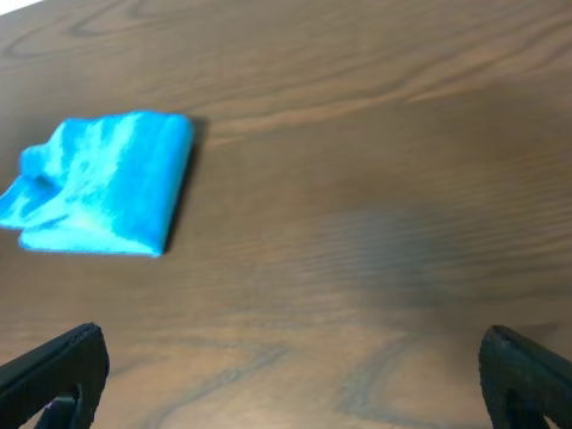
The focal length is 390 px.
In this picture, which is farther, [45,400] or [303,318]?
[303,318]

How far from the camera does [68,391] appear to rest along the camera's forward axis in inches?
3.23

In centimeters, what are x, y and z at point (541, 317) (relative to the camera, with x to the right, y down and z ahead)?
(14.5, 5.8, 21.7)

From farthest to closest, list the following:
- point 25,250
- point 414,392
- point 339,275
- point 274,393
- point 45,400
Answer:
point 25,250
point 339,275
point 274,393
point 414,392
point 45,400

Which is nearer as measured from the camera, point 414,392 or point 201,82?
point 414,392

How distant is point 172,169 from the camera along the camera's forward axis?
31.3 cm

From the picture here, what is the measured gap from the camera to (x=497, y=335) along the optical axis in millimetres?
87

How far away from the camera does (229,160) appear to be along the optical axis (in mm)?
331

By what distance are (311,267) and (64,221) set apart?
19.2 centimetres

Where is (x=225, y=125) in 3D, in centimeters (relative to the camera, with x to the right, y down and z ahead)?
(-5.5, -8.1, 35.1)

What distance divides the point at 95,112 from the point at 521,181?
0.404 metres

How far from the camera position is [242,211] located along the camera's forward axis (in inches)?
12.02

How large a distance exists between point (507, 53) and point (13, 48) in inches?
23.93

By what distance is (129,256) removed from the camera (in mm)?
317

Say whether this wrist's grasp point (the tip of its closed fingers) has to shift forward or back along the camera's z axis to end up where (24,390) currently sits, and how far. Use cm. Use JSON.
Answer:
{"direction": "back", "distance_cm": 2.7}

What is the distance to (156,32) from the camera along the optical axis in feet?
1.474

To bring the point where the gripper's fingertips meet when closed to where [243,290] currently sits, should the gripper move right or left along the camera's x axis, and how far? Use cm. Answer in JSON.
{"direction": "left", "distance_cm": 3.0}

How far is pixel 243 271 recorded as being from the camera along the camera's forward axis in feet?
0.927

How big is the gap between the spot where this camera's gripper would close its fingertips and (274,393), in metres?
0.164

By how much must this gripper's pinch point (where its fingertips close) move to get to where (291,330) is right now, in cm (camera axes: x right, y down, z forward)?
(0.3, 4.2, 15.9)

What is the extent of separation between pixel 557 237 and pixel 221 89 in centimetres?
30.0

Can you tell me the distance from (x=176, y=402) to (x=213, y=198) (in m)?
0.152

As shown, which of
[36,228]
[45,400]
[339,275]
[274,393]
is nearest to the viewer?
[45,400]

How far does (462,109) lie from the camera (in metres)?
0.290

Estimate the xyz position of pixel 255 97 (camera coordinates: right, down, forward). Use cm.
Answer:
(-2.8, -10.8, 35.6)

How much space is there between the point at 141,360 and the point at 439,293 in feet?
0.682

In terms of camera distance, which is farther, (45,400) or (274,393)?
(274,393)
